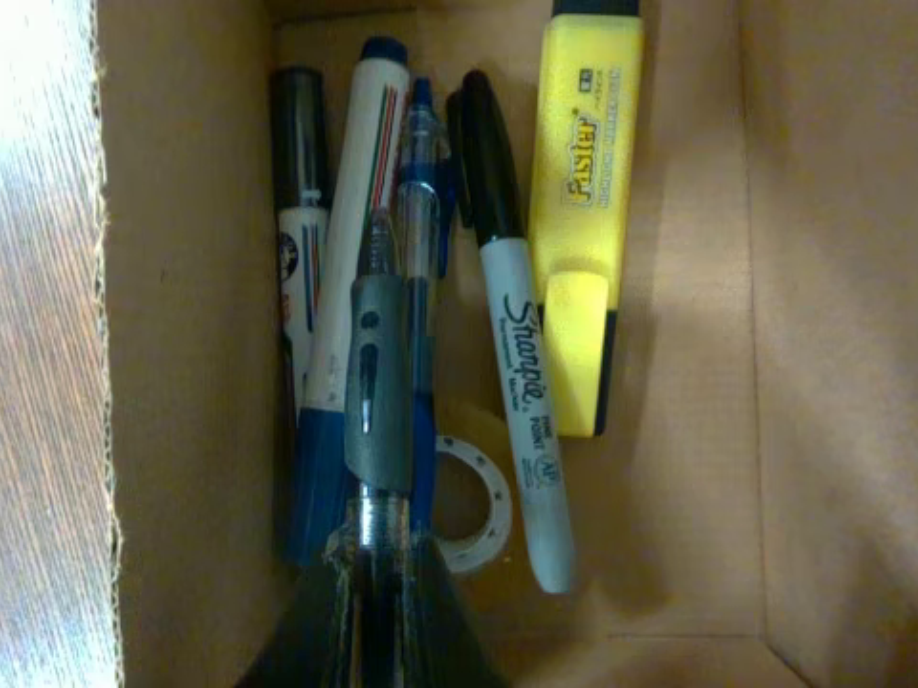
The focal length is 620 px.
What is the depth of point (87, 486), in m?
0.192
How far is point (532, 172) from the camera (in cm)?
16.9
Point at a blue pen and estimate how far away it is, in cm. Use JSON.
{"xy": [427, 150], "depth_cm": 16.9}
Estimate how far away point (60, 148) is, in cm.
19.2
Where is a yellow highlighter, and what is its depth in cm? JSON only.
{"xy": [591, 37], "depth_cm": 16.2}
